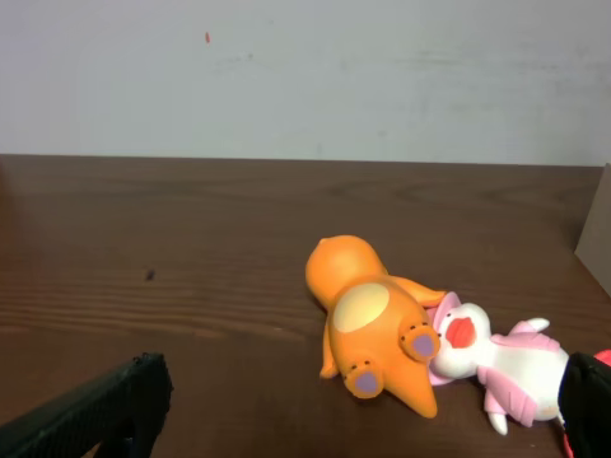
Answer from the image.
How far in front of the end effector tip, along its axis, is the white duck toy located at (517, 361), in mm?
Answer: approx. 123 millimeters
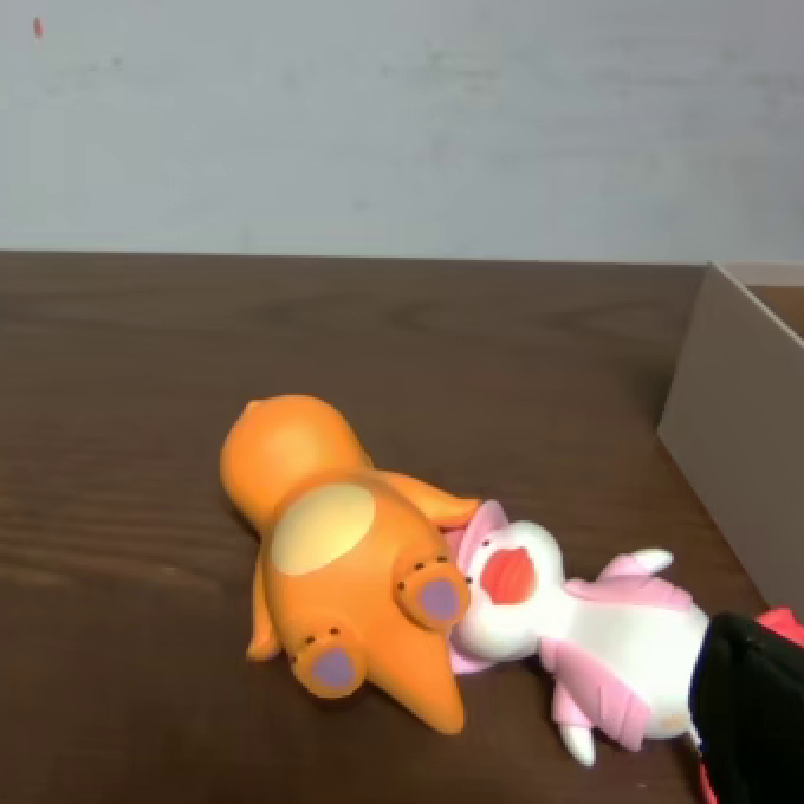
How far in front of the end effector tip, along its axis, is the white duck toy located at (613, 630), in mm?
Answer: approx. 123 millimeters
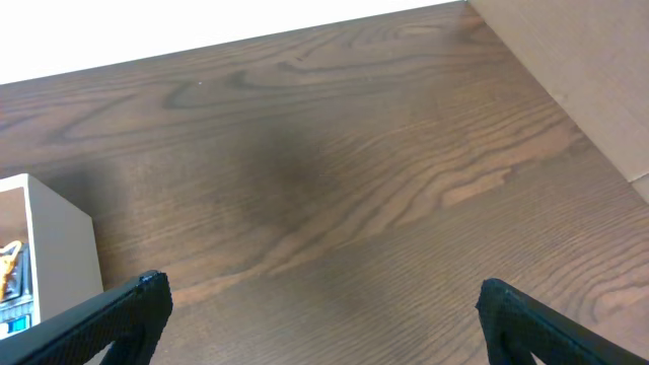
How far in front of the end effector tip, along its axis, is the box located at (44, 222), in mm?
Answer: approx. 148 millimeters
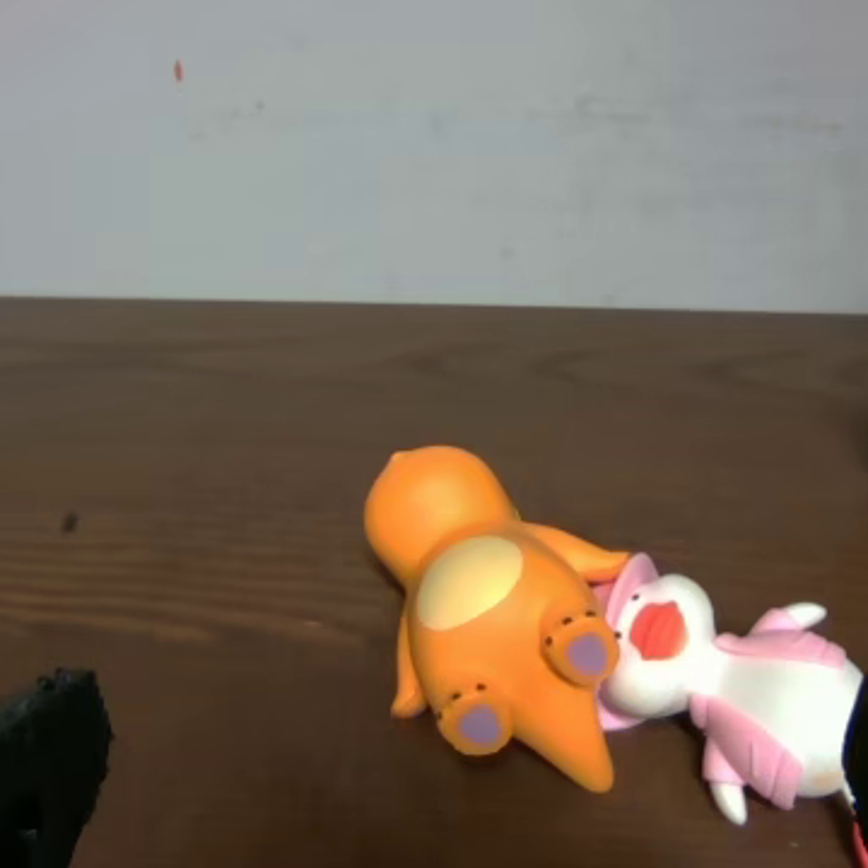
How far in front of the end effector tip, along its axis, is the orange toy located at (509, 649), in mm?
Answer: approx. 119 millimeters
